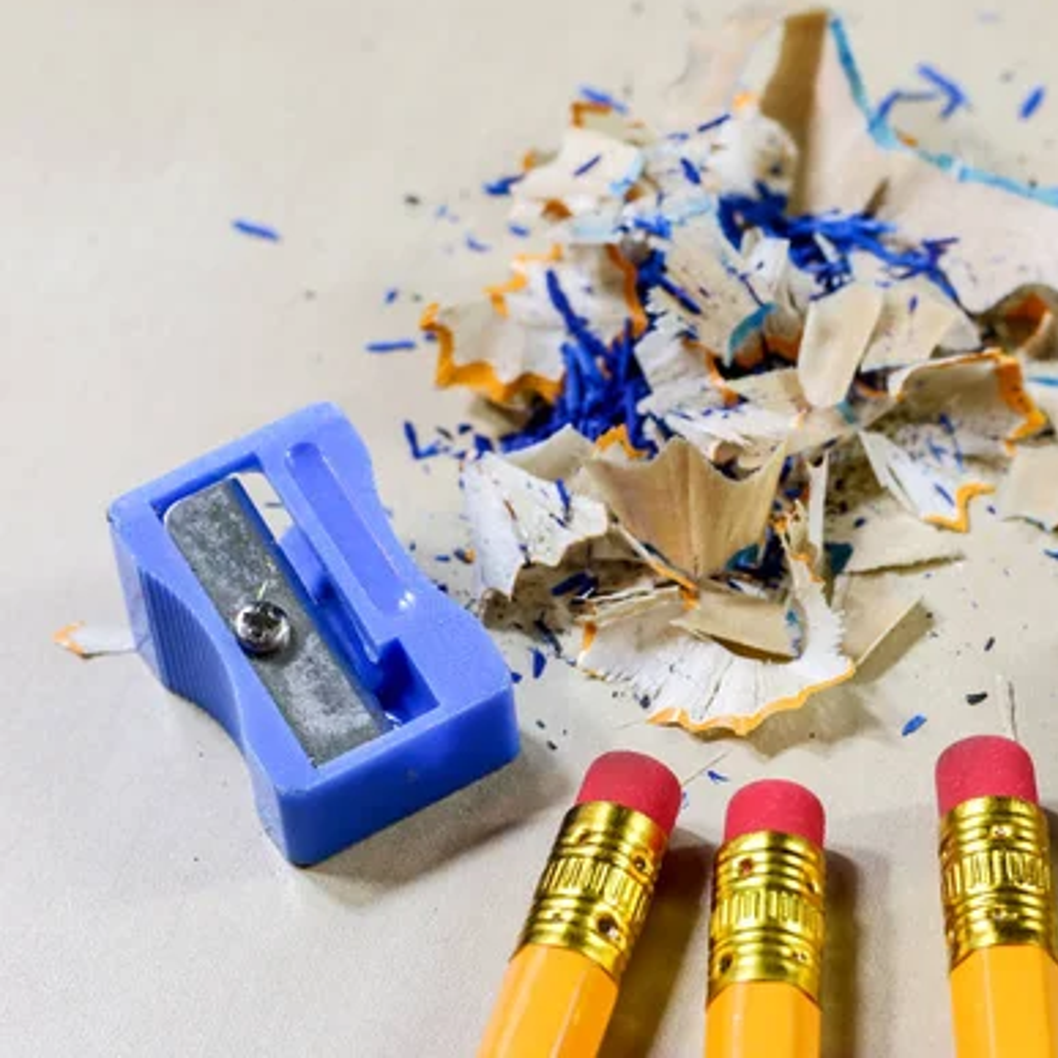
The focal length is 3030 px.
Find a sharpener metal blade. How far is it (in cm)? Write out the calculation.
Location: (272, 580)
Endpoints: (195, 493), (354, 747)
Span in pixels = sqrt((354 - 195)^2 + (747 - 493)^2) = 300 px
True span ≈ 2.0 cm
Depth = focal length * true span / span in pixels = 3030 * 2.0 / 300 = 20.2 cm
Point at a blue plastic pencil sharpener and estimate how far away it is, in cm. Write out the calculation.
Location: (313, 635)
Endpoints: (187, 466), (433, 799)
Span in pixels = sqrt((433 - 187)^2 + (799 - 466)^2) = 414 px
True span ≈ 2.7 cm
Depth = focal length * true span / span in pixels = 3030 * 2.7 / 414 = 19.8 cm
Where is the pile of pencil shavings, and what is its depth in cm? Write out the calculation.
Location: (769, 375)
Endpoints: (523, 621), (971, 173)
Span in pixels = sqrt((971 - 523)^2 + (621 - 173)^2) = 634 px
True span ≈ 4.6 cm
Depth = focal length * true span / span in pixels = 3030 * 4.6 / 634 = 22.0 cm
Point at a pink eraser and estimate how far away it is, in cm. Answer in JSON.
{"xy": [985, 772], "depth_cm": 19.5}
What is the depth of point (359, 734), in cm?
19.6
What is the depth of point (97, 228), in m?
0.234
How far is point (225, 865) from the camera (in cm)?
19.7
